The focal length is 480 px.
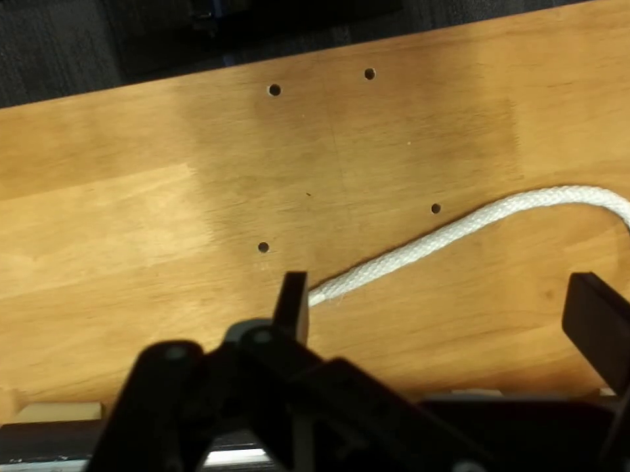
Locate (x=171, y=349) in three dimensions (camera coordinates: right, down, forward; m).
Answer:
(-0.031, 0.025, 0.108)

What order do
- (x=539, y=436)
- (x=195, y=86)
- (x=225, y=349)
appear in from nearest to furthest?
(x=539, y=436) < (x=225, y=349) < (x=195, y=86)

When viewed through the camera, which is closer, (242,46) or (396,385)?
(396,385)

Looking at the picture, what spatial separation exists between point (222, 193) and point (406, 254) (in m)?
0.169

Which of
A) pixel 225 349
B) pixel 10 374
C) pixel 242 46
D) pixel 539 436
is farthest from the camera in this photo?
pixel 242 46

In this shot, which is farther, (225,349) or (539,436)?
(225,349)

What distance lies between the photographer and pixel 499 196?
1.437 ft

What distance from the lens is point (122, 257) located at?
415 mm

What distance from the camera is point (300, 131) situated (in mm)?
410

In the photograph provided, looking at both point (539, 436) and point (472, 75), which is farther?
point (472, 75)

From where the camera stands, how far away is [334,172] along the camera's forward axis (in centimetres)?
41.9

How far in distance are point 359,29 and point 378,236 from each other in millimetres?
849

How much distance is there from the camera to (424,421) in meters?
0.077

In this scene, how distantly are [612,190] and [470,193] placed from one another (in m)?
0.147

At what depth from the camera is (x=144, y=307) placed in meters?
0.425

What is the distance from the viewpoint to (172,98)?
0.395m

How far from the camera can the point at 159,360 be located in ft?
0.347

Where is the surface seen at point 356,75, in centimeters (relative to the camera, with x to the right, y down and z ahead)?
(3.5, -13.6, 40.6)

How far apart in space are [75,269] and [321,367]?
374mm

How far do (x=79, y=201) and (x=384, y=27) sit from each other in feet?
3.071

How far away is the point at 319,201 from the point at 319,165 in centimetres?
3.1

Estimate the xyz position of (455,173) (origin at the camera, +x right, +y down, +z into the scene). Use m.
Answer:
(0.128, -0.057, 0.430)

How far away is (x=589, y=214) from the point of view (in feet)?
1.480
